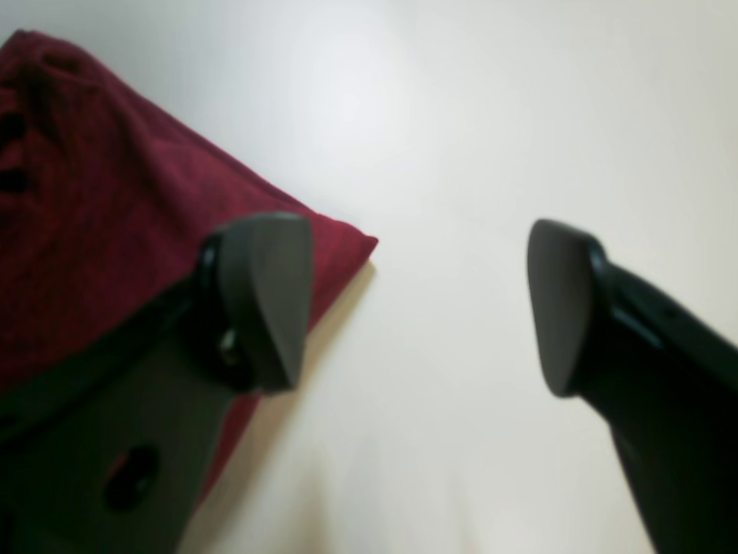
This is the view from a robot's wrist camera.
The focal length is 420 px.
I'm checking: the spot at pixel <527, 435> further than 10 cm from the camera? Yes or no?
Yes
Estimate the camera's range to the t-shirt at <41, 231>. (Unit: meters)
Roughly 0.223 m from the viewpoint.
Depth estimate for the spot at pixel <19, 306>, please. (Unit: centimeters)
Estimated at 21.8 cm.
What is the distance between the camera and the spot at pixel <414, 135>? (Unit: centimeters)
Depth: 25.2 cm.
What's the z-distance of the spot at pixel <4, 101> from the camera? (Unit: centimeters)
Maybe 23.0 cm.
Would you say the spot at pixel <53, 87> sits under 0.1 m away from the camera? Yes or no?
No
